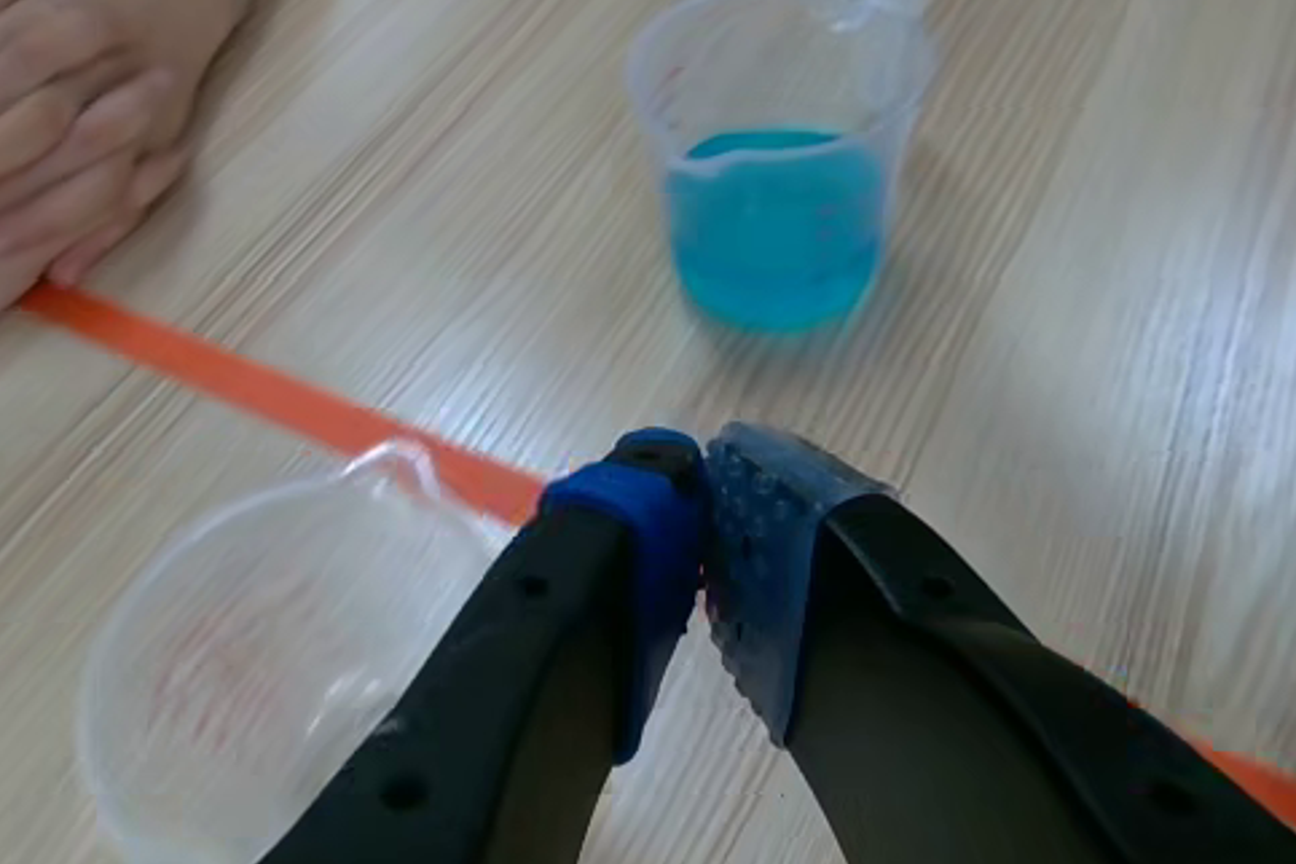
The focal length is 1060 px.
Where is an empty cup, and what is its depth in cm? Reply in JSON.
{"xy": [258, 680], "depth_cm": 26.4}
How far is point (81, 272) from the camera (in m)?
0.425
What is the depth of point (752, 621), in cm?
11.6
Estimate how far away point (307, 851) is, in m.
0.063
